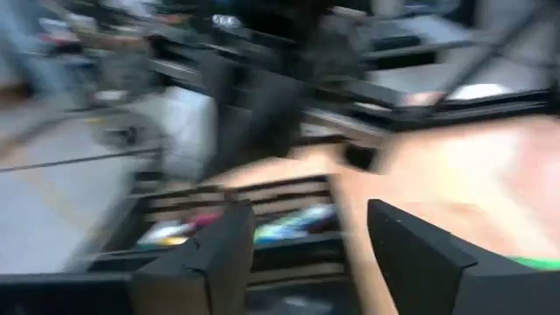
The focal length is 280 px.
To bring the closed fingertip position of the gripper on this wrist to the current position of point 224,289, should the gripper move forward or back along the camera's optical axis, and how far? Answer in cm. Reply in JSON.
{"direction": "back", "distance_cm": 3.9}

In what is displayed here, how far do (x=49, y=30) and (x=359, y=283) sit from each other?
4.329m

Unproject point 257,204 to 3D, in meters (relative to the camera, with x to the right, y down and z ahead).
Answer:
(-0.036, 0.063, 0.409)

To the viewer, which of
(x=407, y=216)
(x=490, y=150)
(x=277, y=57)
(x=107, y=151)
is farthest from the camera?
(x=107, y=151)

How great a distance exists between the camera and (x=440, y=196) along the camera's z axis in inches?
15.20

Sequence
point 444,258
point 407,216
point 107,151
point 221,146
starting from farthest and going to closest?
point 107,151, point 221,146, point 407,216, point 444,258

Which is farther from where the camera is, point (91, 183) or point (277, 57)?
point (91, 183)

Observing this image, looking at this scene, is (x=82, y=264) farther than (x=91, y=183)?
No

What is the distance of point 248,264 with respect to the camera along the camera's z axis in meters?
0.094

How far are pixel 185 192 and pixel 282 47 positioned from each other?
12.31 inches

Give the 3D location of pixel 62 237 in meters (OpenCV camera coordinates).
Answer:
(-1.394, 0.489, 1.776)

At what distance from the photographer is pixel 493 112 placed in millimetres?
514

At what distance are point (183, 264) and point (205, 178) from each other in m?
0.085

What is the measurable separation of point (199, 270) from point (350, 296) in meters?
0.275

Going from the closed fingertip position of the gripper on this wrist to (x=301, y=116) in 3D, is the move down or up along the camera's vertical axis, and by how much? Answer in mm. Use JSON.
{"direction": "up", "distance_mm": 45}

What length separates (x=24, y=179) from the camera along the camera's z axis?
2.528 meters

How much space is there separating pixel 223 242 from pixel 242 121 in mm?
88

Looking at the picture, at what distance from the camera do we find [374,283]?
30.1 centimetres

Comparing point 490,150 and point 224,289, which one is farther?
point 490,150

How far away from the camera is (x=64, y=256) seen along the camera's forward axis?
1.629 m

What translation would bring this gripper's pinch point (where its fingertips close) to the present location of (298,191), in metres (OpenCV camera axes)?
(0.013, 0.024, 0.293)

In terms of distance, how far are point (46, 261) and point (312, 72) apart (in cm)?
210.5

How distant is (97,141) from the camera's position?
3.002m

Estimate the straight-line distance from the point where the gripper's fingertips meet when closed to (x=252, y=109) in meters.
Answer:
0.067

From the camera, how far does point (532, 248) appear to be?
11.81 inches

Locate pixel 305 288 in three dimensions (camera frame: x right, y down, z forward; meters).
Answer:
(0.026, 0.139, 0.307)

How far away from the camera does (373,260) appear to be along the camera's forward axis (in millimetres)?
324
